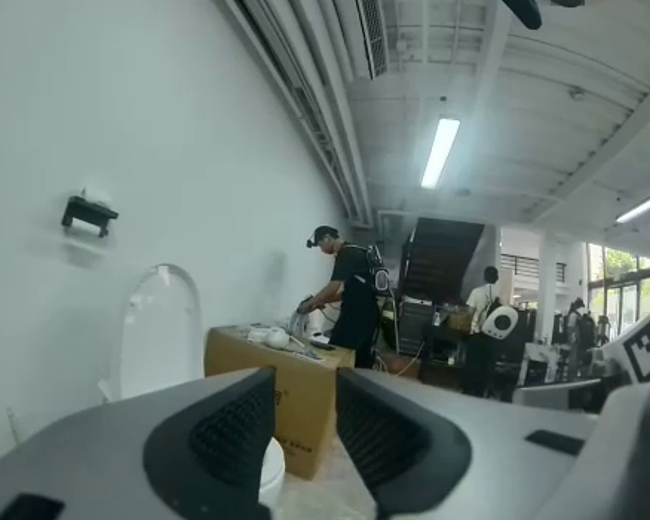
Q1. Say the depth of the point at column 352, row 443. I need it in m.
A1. 0.09 m.

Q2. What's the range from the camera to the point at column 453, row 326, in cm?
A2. 290 cm.

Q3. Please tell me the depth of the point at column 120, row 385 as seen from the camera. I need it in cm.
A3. 49 cm.

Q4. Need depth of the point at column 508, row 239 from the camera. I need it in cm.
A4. 358 cm.

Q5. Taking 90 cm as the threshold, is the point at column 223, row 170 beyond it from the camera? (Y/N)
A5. Y.

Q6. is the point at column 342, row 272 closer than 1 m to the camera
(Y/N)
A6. N.

